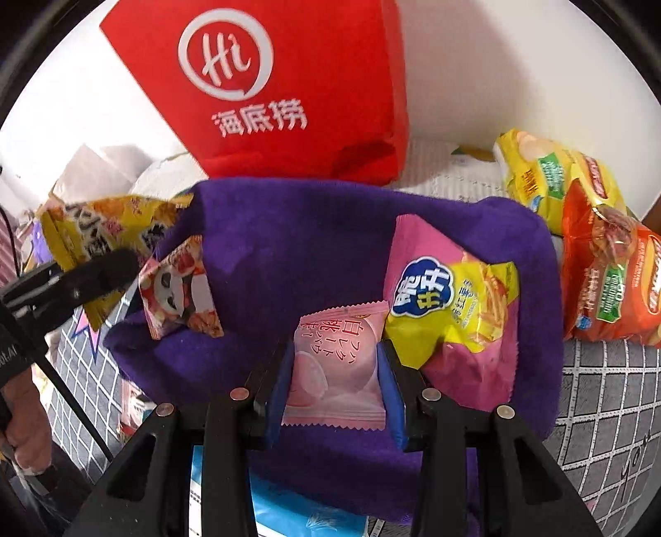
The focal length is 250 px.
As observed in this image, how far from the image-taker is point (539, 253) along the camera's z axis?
130 millimetres

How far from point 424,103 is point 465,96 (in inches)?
1.93

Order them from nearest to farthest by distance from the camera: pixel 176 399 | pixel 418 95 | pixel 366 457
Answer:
pixel 366 457
pixel 176 399
pixel 418 95

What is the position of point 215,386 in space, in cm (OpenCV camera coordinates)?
(-9.3, 8.2, 16.9)

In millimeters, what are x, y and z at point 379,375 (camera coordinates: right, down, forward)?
(20, 42, 108)

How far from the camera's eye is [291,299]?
0.190 metres

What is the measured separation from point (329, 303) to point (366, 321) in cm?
5.9

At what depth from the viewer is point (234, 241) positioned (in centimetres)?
22.6

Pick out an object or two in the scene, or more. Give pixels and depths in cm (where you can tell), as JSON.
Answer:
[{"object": "towel", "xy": [297, 231], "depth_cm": 20.9}, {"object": "panda-face packet", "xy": [177, 289], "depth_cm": 16.4}, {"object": "yellow chip bag", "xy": [541, 178], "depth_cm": 14.3}, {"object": "small pink peach packet", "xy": [338, 364], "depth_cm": 11.2}, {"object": "yellow packet", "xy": [99, 236]}]

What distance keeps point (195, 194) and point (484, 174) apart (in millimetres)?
307

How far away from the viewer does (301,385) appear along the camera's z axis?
0.108 metres

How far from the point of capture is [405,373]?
0.298 feet

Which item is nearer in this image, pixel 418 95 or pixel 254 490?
pixel 254 490

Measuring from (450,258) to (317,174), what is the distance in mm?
146

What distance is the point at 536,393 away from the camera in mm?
99

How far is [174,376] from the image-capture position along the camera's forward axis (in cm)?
17.8

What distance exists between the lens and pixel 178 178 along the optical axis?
1.060 ft

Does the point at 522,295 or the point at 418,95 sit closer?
the point at 522,295
